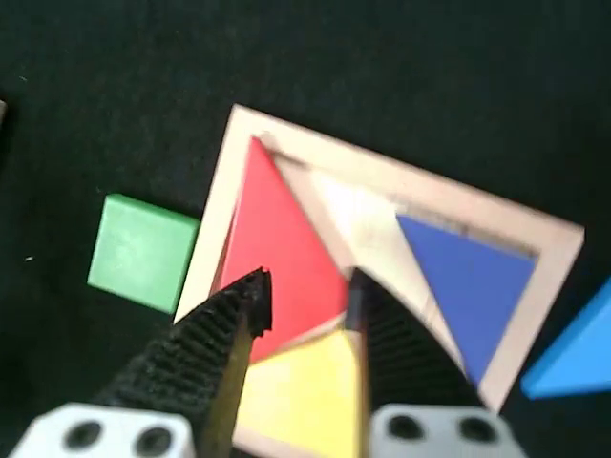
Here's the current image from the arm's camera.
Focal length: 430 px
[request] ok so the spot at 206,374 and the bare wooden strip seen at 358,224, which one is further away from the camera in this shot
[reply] bare wooden strip seen at 358,224
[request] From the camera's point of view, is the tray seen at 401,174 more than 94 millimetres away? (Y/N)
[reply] Y
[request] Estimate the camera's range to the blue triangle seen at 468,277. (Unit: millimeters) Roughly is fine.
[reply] 153
